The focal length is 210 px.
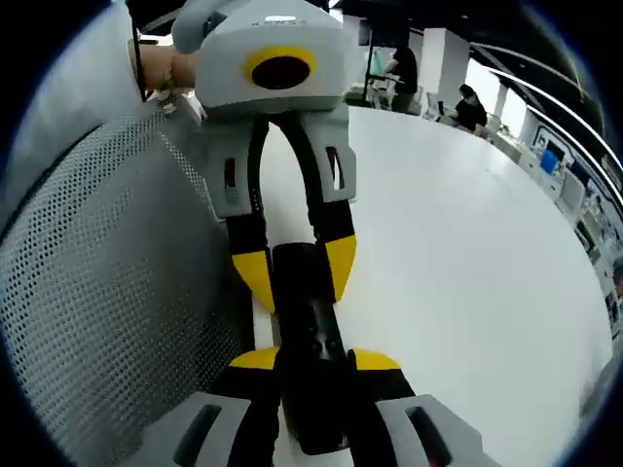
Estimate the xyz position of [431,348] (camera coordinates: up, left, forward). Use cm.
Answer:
(-7.6, -9.0, 12.4)

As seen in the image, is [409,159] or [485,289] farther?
[409,159]

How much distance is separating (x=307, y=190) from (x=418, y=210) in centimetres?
16.4

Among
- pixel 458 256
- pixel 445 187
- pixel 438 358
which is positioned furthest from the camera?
pixel 445 187

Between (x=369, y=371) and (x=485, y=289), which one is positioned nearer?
(x=369, y=371)

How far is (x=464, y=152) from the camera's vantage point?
1.403ft

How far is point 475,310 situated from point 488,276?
55 mm

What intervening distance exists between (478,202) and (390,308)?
27.2cm

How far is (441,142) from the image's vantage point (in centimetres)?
44.0

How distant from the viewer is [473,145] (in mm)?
517

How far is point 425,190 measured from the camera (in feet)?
0.846

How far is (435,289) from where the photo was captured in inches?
6.20

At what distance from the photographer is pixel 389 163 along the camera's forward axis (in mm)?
303

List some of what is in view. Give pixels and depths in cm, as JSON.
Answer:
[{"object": "remote", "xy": [311, 326], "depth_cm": 12.0}]

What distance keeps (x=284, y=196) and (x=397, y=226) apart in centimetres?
13.2

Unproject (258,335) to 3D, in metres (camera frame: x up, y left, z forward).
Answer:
(-0.061, 0.038, 0.133)

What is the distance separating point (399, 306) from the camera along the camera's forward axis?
148 mm

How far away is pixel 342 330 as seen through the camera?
0.137 metres
